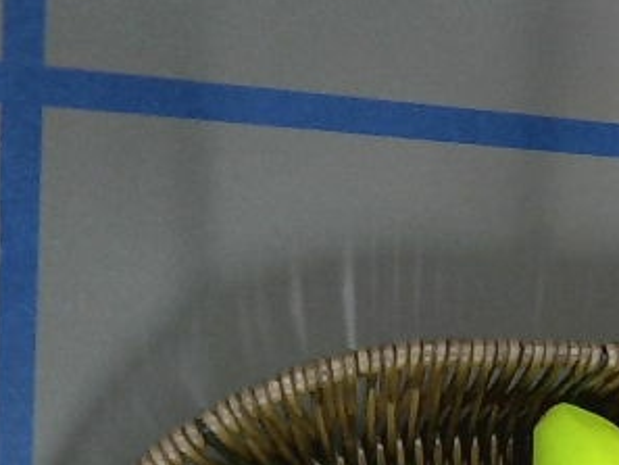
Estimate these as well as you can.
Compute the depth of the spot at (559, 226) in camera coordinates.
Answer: 281 millimetres or so.
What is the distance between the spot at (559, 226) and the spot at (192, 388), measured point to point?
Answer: It's about 116 millimetres.
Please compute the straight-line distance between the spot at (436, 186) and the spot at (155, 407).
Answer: Close to 100 millimetres.
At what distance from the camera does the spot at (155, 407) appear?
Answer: Its depth is about 268 millimetres.
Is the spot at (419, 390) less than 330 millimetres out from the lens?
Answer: Yes
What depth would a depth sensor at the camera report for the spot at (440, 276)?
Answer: 277 millimetres.
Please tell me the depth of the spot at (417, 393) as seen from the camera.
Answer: Roughly 248 millimetres from the viewpoint.
